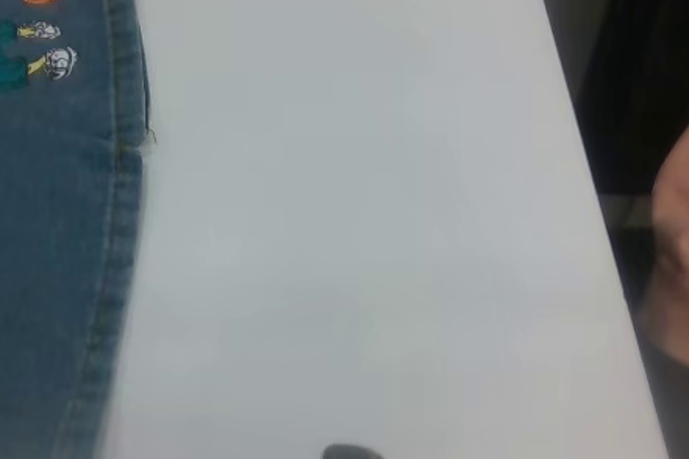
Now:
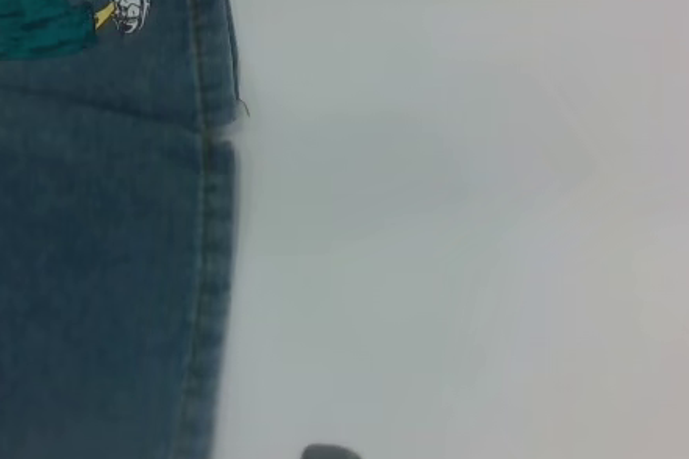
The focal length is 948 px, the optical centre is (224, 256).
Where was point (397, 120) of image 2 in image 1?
[283, 147]
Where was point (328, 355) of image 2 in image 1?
[219, 322]
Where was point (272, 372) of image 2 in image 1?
[167, 335]
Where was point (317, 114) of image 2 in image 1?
[216, 140]
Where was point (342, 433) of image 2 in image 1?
[229, 385]
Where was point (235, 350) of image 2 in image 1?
[134, 317]
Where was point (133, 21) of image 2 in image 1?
[61, 70]
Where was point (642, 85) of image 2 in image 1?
[483, 129]
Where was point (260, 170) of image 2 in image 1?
[164, 179]
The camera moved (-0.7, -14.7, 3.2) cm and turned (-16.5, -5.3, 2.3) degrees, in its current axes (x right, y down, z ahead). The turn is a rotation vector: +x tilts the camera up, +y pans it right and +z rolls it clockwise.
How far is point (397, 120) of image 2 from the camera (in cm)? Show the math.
Same point in image 1: (283, 147)
Lens distortion: small
Without the rotation = (283, 147) rotated by (16.5, 5.3, -2.3) degrees = (370, -155)
Disparity in y = -155 − 120 = -275 px
Pixels from centre = -155 − 256 = -411 px
Depth = (focal length × move down − pixels from centre × move ahead) / disparity = (948 × (-14.7) − (-411) × 3.2) / (-275) = (-13935.6 − (-1315.2)) / (-275) = -12620.4 / (-275) = 45.9 cm
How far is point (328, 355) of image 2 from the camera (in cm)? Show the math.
Same point in image 1: (219, 322)
Lens distortion: small
Without the rotation = (219, 322) rotated by (16.5, 5.3, -2.3) degrees = (305, 43)
Disparity in y = 43 − 355 = -312 px
Pixels from centre = 43 − 256 = -213 px
Depth = (focal length × move down − pixels from centre × move ahead) / disparity = (948 × (-14.7) − (-213) × 3.2) / (-312) = (-13935.6 − (-681.6)) / (-312) = -13254 / (-312) = 42.5 cm
